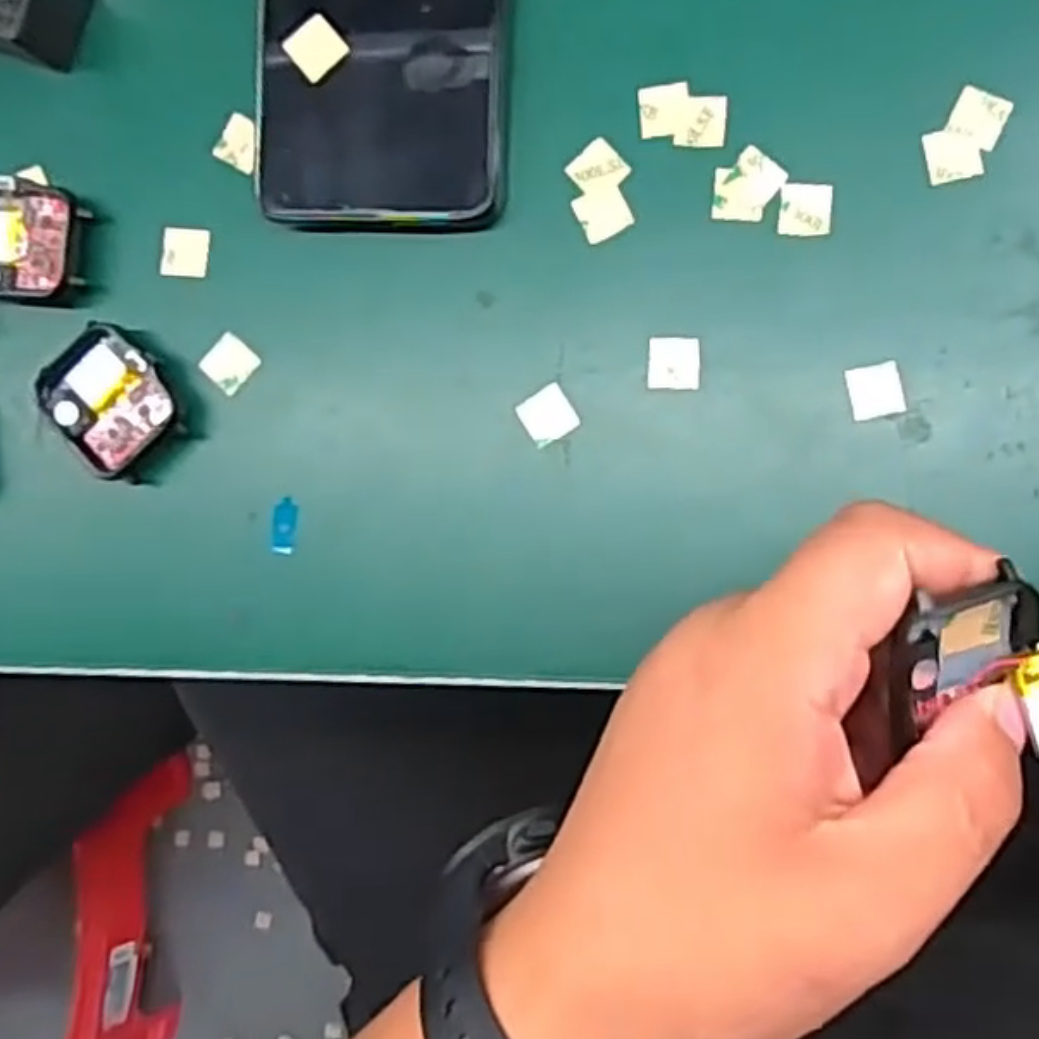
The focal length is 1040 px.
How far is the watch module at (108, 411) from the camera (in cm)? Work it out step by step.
Edges: (64, 351), (156, 448)
True span ≈ 4.3 cm
Apparent span = √((156 − 64)² + (448 − 351)²) = 134 px
Distance = focal length × true span ÷ apparent span = 1040 × 4.3 ÷ 134 = 33.4 cm
